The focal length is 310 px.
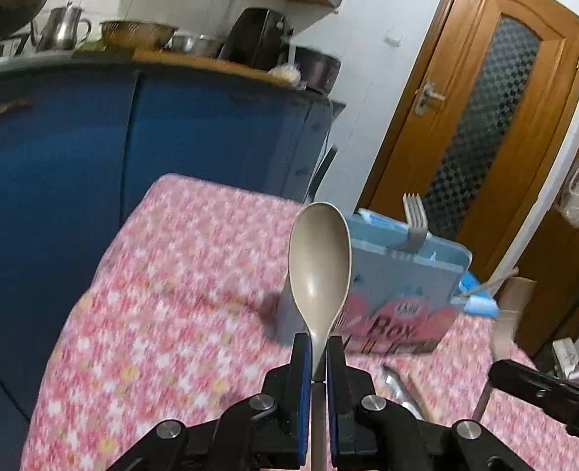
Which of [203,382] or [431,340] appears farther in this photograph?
[431,340]

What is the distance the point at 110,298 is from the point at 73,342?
59mm

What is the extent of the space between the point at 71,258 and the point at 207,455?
0.560 m

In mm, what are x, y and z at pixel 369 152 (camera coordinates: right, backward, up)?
(410, -1531, 444)

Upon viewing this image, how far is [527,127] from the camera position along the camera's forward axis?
1.100 metres

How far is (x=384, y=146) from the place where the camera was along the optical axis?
1.438 meters

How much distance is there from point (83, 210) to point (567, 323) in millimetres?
1022

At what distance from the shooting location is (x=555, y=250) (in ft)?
3.091

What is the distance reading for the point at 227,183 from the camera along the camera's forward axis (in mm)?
902

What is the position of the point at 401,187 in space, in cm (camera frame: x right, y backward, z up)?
(54.2, -141.5, 24.6)

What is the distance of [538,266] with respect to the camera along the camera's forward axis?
1030 millimetres

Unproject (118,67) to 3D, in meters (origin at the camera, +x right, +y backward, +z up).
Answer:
(-0.273, -0.370, 0.269)

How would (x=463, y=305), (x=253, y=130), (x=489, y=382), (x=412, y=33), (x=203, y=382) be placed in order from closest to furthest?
(x=489, y=382), (x=203, y=382), (x=463, y=305), (x=253, y=130), (x=412, y=33)

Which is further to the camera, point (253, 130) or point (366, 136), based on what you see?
point (366, 136)

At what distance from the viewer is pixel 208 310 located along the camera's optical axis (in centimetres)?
26.8

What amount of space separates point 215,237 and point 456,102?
1338 millimetres

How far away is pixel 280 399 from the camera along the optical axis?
7.9cm

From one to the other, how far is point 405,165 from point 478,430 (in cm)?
146.2

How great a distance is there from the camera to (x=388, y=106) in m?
1.407

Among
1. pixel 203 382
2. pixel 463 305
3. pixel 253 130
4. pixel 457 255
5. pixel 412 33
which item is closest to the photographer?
pixel 203 382

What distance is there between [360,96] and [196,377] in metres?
1.557

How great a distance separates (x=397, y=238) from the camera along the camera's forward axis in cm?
29.5

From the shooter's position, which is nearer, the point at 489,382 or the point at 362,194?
the point at 489,382
